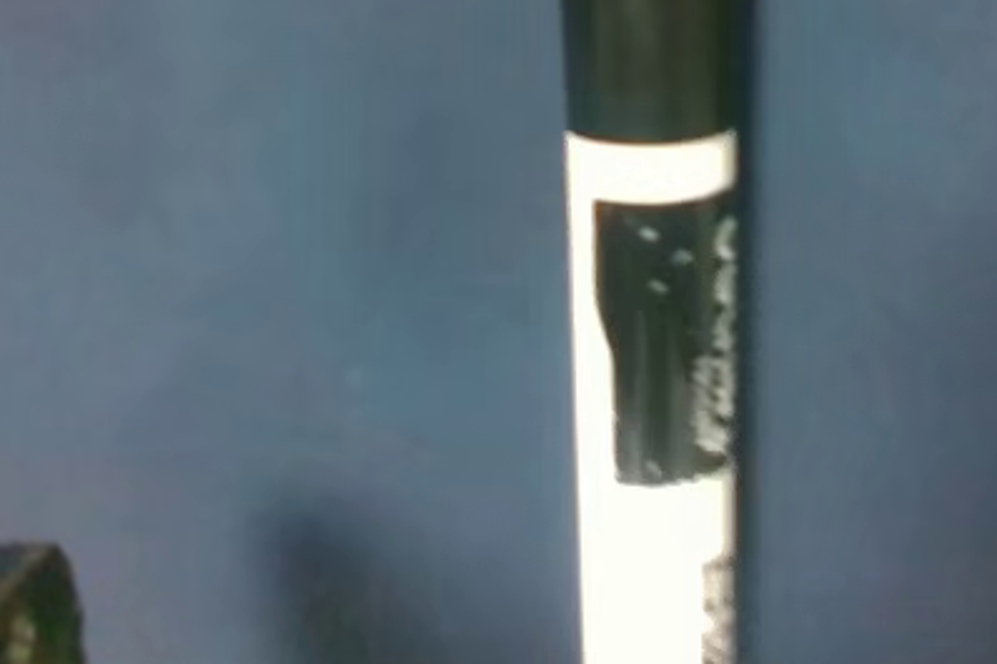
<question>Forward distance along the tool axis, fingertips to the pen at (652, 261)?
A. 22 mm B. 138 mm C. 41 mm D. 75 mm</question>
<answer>A</answer>
